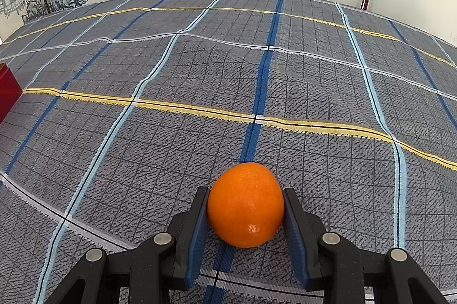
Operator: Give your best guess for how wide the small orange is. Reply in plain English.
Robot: 3.6 centimetres, roughly.
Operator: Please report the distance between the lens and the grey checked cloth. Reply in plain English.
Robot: Somewhere near 20.2 centimetres.
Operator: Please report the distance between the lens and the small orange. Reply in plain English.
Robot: 9.3 centimetres, roughly.
